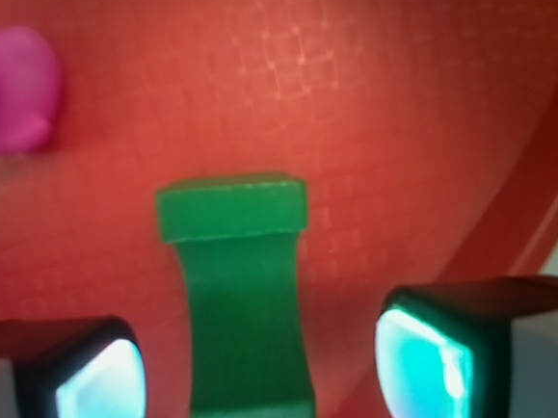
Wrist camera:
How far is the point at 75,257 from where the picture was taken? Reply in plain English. Seen from the camera, the point at 75,257 lies at a depth of 11.0 cm.
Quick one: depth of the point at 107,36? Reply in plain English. The camera's distance to the point at 107,36 comes out to 10.4 cm.
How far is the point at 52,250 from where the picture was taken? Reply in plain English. The distance between the lens and the point at 52,250 is 10.9 cm.
